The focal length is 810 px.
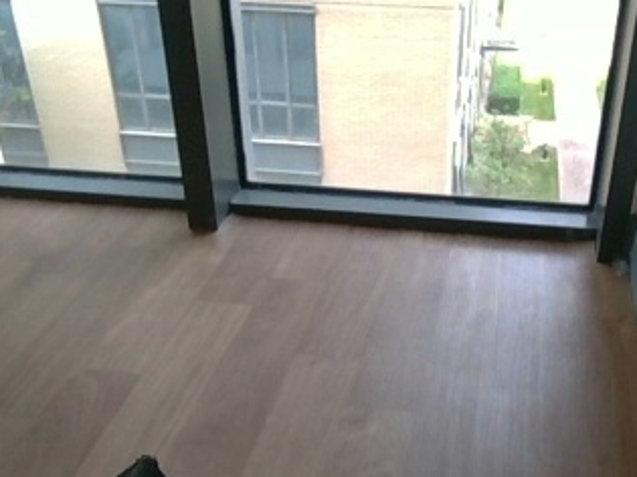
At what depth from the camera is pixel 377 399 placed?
101.1cm

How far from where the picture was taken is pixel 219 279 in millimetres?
1314

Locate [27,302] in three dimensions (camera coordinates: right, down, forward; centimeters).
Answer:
(-44.5, 10.1, 130.3)

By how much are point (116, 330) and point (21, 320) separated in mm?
155

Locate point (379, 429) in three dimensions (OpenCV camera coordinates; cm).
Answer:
(7.3, 23.0, 95.8)

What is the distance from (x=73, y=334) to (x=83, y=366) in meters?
0.09

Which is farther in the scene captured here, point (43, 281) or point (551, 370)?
point (43, 281)

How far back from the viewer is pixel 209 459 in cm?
93.7

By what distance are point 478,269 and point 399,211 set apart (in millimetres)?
253

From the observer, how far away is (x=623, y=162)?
124.0 centimetres

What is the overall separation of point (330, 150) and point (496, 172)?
0.33m

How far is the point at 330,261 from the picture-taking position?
4.398 feet

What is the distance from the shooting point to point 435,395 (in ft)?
3.31

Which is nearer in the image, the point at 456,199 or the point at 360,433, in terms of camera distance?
the point at 360,433

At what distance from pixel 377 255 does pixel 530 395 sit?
0.43 m

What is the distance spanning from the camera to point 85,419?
3.370 ft

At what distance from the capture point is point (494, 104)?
1485 millimetres

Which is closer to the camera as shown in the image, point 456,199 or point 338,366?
point 338,366

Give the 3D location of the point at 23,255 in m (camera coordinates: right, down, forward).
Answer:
(-0.498, 0.033, 1.446)

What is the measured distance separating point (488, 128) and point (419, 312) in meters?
0.48

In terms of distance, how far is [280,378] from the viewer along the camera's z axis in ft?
3.50
